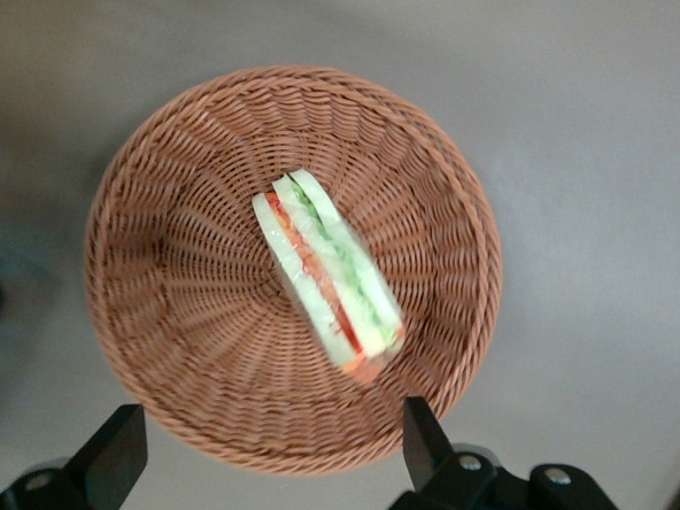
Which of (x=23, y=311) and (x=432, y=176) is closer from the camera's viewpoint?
(x=432, y=176)

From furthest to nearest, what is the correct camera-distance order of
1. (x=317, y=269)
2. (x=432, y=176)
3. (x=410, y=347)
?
(x=410, y=347)
(x=432, y=176)
(x=317, y=269)

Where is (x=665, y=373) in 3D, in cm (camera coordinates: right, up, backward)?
(27.4, -10.0, -37.2)

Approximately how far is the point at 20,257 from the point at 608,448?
529mm

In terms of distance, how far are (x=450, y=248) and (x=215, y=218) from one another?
18.2 cm

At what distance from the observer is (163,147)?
12.19 inches

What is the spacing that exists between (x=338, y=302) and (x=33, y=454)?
1.157 ft

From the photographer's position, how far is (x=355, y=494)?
399mm

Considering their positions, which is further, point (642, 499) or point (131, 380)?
point (642, 499)

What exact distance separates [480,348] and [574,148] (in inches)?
6.84

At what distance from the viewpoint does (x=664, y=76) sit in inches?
13.15

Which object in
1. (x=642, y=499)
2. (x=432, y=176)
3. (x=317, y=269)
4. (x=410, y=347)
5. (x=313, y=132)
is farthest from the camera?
(x=642, y=499)

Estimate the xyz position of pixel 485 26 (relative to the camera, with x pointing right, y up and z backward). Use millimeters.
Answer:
(109, 171, -332)

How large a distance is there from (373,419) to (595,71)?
0.313m

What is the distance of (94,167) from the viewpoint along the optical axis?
358mm

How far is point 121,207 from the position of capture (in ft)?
1.029

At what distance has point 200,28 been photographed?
33.8 centimetres

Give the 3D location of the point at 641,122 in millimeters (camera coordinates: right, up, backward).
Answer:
(232, 102, -340)

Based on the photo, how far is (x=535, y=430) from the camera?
0.384 metres

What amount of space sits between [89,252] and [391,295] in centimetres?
21.4

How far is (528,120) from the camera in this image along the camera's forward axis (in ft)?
1.121

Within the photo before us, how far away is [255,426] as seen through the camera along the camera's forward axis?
0.350 meters

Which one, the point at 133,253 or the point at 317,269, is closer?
the point at 317,269
